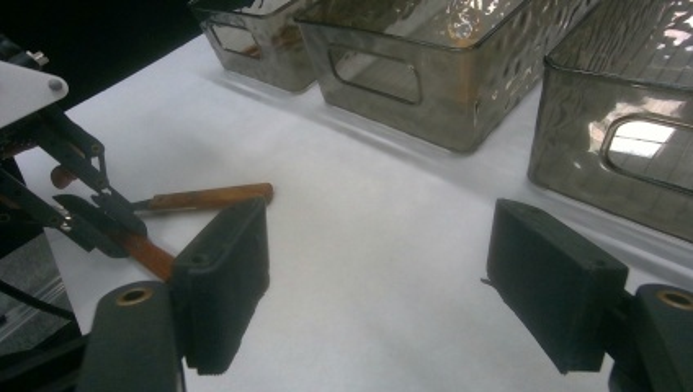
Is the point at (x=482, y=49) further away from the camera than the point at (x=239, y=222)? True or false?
true

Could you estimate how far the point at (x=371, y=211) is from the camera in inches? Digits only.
8.9

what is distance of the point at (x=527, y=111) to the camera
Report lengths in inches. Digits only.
9.8

